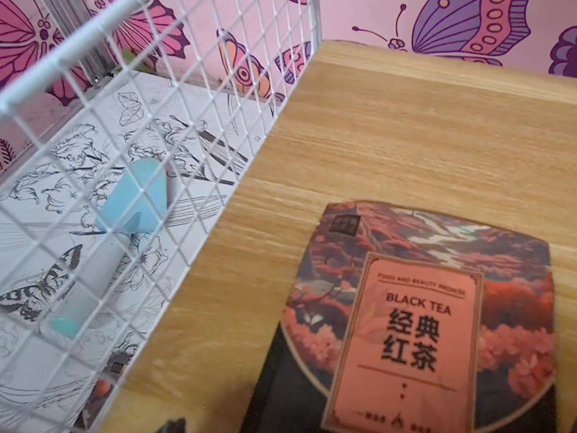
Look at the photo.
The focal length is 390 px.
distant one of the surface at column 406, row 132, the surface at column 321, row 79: surface at column 321, row 79
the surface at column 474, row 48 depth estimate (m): 0.402
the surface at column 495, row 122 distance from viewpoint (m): 0.157
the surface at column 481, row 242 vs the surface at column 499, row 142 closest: surface at column 481, row 242
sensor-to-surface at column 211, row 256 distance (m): 0.138
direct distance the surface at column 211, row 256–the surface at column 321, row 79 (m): 0.099
